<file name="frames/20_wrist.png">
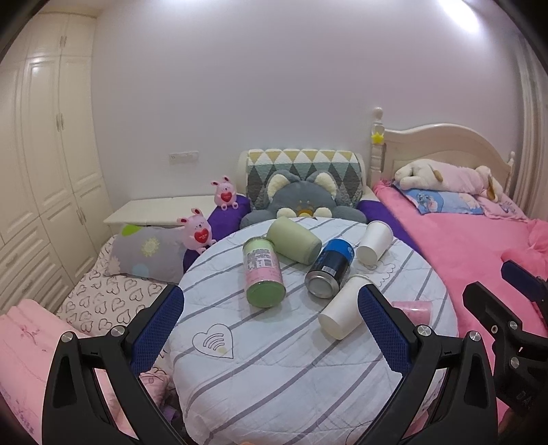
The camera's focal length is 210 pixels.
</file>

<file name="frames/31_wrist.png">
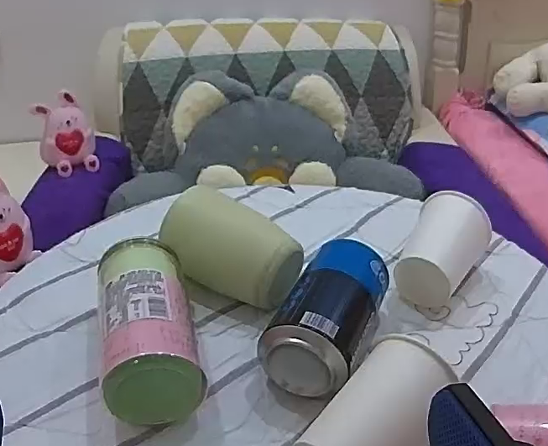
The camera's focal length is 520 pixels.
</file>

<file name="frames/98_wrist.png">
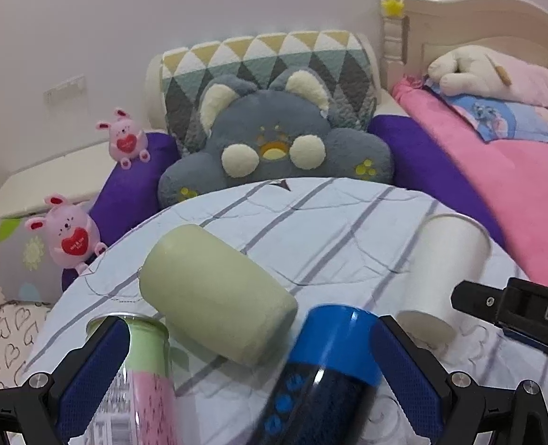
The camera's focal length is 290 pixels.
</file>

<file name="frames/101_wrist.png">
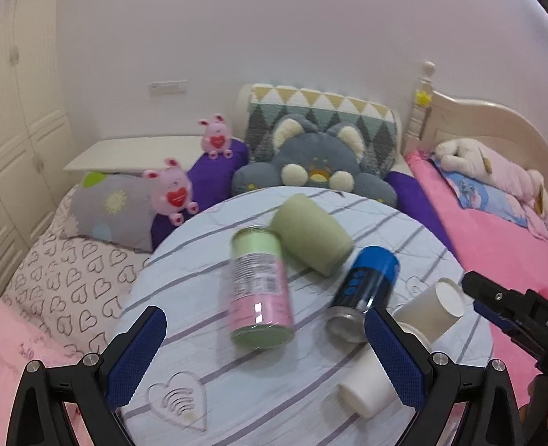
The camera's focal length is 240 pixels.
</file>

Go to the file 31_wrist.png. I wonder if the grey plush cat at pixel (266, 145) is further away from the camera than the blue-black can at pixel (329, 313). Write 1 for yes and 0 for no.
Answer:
1
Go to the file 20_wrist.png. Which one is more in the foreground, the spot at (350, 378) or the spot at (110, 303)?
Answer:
spot at (350, 378)
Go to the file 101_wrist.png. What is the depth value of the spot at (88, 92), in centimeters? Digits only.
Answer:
102
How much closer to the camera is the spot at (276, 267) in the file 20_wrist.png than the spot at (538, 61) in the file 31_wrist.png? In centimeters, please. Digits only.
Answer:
80
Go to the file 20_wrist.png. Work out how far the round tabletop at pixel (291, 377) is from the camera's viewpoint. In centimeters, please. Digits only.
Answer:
22
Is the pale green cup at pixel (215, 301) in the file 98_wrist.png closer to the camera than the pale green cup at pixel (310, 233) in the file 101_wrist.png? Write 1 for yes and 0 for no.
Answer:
1
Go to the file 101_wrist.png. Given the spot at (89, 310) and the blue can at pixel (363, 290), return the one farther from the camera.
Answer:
spot at (89, 310)
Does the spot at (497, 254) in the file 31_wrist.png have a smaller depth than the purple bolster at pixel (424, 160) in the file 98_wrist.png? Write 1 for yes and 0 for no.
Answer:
1
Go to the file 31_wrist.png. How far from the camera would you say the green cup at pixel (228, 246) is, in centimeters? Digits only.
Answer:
39
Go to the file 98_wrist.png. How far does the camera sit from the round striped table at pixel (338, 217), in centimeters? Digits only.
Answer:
30
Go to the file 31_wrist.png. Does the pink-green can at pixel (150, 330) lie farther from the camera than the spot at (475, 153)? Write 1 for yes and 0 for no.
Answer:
0
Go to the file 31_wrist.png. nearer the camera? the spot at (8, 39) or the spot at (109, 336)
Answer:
spot at (109, 336)
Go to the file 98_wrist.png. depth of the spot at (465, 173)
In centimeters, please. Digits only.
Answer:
58
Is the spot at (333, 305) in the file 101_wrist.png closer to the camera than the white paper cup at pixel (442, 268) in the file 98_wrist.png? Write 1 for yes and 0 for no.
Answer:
0
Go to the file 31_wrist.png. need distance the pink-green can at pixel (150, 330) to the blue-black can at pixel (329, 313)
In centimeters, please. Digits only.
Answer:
11
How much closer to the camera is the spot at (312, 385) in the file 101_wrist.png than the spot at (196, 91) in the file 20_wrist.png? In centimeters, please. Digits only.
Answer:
87
